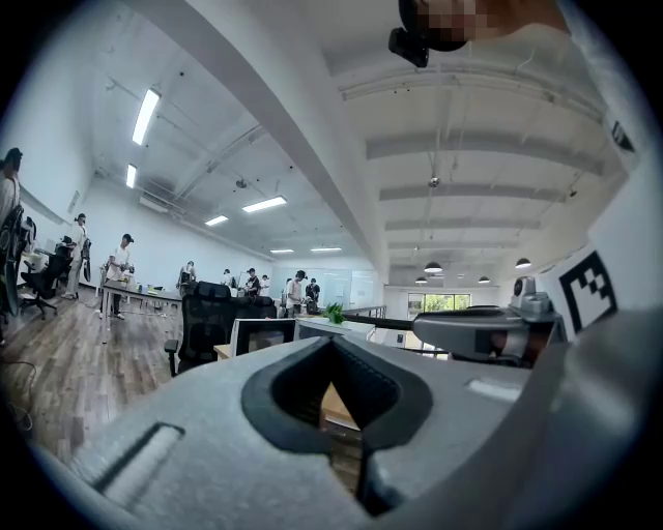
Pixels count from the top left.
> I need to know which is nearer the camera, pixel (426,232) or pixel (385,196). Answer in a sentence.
Measured from the camera, the closer of pixel (426,232) and pixel (385,196) is pixel (385,196).
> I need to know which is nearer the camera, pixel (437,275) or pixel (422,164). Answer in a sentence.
Measured from the camera, the closer of pixel (437,275) and pixel (422,164) is pixel (422,164).
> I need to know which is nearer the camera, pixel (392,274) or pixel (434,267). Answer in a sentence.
Measured from the camera, the closer of pixel (392,274) and pixel (434,267) is pixel (434,267).
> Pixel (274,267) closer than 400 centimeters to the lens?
no
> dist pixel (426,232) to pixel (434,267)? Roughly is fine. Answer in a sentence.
As the crow flies, pixel (426,232) to pixel (434,267) is 123 centimeters.
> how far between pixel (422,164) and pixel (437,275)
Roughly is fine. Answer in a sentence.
In the real scene, pixel (422,164) and pixel (437,275) are separated by 490 centimeters, point to point.
